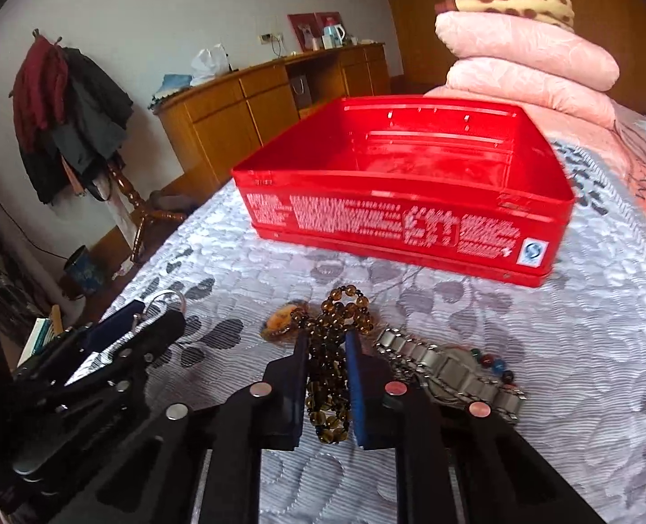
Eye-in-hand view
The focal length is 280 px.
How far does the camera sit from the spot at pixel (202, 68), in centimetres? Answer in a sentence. From the lens, the spot at pixel (202, 68) is about 122.8 cm away.
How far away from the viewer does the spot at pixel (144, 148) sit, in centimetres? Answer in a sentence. The depth of the spot at pixel (144, 148) is 142.0 cm.
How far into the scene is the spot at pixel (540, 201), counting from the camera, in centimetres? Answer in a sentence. Along the camera's viewing axis, the spot at pixel (540, 201) is 10.7 cm out.
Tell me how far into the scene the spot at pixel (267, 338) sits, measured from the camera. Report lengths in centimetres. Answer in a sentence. The spot at pixel (267, 338) is at a depth of 16.4 cm.
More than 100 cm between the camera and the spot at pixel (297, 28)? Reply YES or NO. YES
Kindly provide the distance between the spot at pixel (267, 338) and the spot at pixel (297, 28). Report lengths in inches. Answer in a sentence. The spot at pixel (267, 338) and the spot at pixel (297, 28) are 109.3 in apart.
